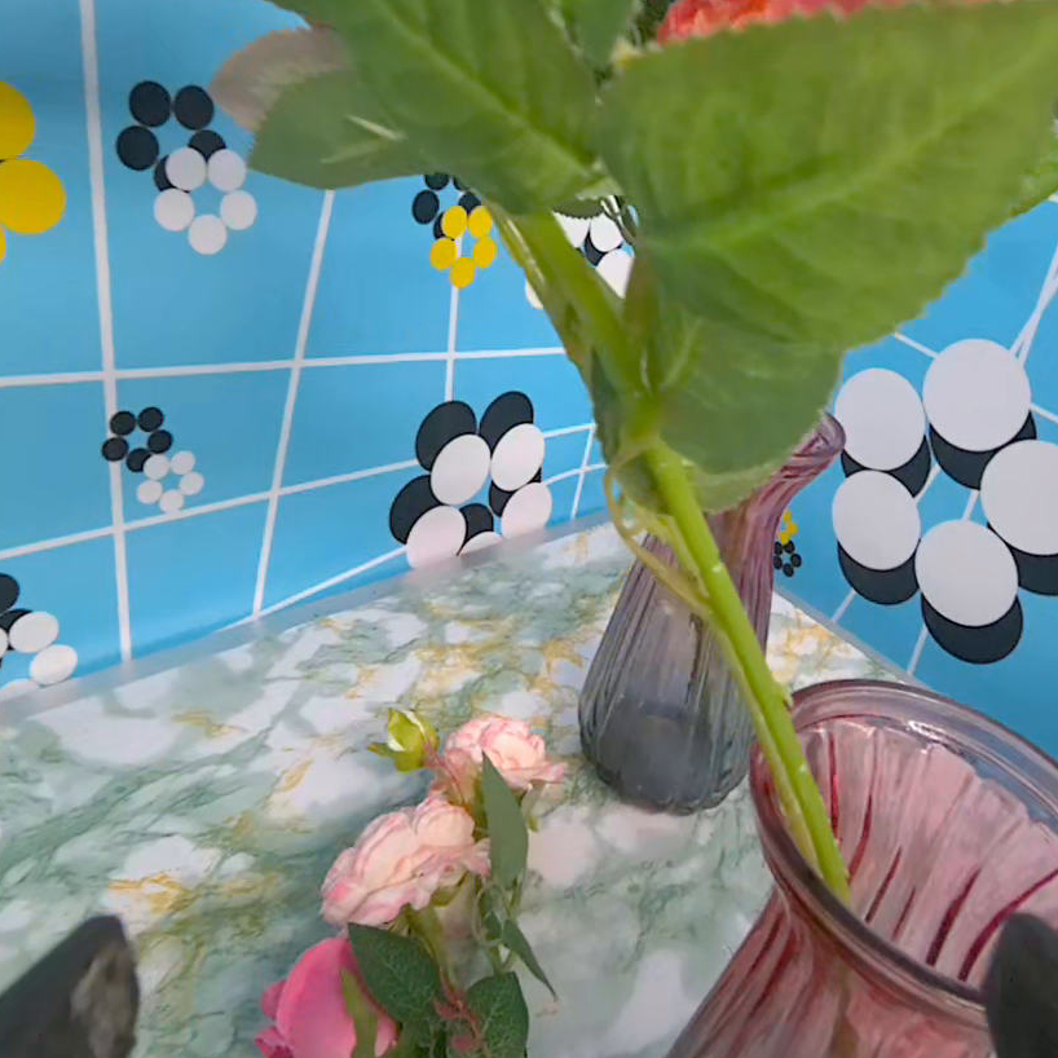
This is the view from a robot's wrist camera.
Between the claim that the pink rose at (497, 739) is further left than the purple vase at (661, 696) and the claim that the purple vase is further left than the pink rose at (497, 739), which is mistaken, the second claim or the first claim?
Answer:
the second claim
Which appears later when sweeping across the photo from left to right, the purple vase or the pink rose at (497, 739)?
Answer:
the purple vase
